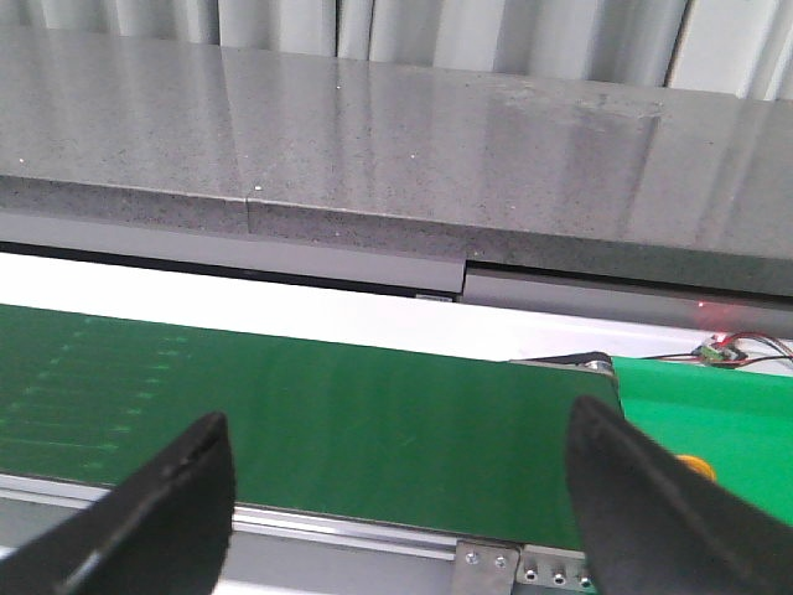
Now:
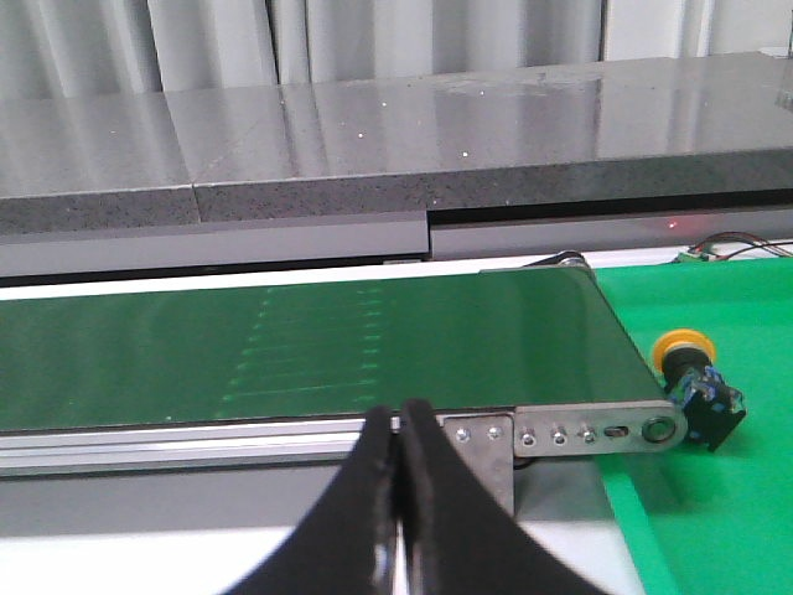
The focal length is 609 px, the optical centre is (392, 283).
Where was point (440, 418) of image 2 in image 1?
[454, 540]
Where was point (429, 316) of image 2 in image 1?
[456, 410]
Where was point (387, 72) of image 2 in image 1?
[446, 61]
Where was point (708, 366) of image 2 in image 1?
hidden
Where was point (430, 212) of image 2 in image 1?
[469, 261]
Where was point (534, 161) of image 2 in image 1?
[580, 232]
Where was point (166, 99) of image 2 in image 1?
[223, 59]
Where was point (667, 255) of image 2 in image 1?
[690, 341]
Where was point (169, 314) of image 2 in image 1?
[215, 359]
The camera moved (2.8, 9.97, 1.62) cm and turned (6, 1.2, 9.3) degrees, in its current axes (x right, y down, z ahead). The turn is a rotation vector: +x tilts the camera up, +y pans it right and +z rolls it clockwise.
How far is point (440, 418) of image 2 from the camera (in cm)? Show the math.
In image 1: (454, 540)
Lens distortion: small
Corrected for the turn = (454, 540) rotated by (-6, -1.2, -9.3) degrees = (492, 604)
Shift in y = 604 - 418 = 186 px
Pixels from centre = 604 - 283 = 321 px
Depth = (focal length * move down - pixels from centre * move ahead) / shift = (609 * 9.97 - 321 * 1.62) / 186 = (6071.73 - 520.02) / 186 = 5551.71 / 186 = 29.8 cm
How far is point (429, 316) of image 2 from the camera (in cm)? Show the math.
In image 1: (456, 410)
Lens distortion: small
Corrected for the turn = (456, 410) rotated by (-6, -1.2, -9.3) degrees = (470, 466)
Shift in y = 466 - 316 = 150 px
Pixels from centre = 466 - 283 = 183 px
Depth = (focal length * move down - pixels from centre * move ahead) / shift = (609 * 9.97 - 183 * 1.62) / 150 = (6071.73 - 296.46) / 150 = 5775.27 / 150 = 38.5 cm
